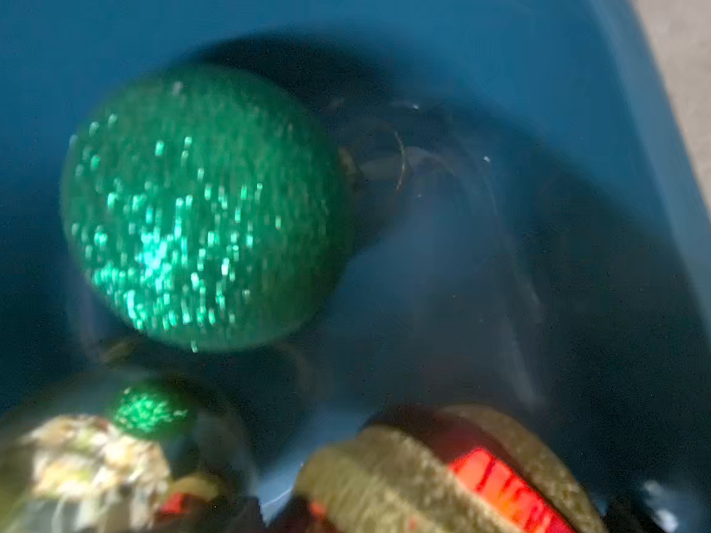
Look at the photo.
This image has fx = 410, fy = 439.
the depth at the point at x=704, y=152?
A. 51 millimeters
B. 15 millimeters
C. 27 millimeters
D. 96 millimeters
D
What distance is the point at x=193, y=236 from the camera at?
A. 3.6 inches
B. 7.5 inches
A
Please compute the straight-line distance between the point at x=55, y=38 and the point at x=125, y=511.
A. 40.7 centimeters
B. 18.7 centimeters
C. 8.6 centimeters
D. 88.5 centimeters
C
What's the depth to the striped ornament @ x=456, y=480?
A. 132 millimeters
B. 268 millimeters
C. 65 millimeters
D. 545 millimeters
C
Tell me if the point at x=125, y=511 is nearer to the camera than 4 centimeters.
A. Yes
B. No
B
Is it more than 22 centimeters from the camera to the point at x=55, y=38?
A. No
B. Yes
A
